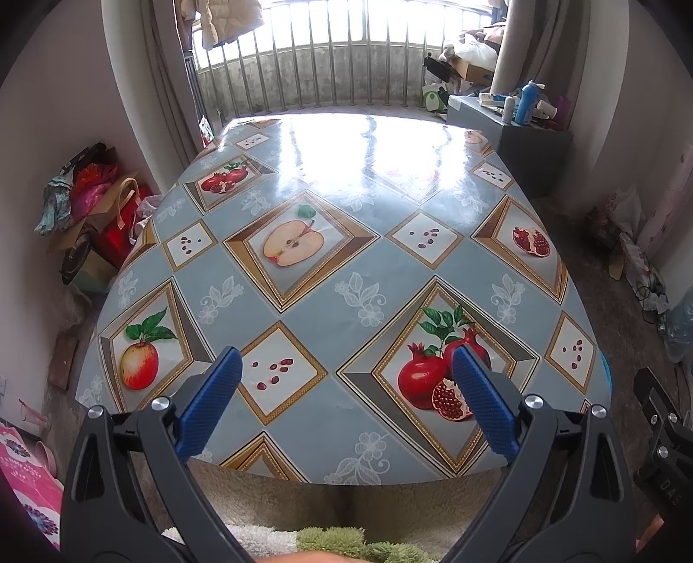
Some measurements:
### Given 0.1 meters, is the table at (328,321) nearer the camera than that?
No

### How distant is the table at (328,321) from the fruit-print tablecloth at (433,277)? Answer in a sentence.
The distance is about 0.110 meters.

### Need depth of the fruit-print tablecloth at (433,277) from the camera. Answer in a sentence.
Its depth is about 0.253 meters.

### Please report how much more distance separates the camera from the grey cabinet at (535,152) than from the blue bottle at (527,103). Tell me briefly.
0.173 meters behind.

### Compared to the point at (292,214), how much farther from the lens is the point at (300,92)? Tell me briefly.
By about 1.522 meters.

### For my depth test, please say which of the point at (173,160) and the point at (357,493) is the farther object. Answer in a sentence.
My answer is the point at (173,160).

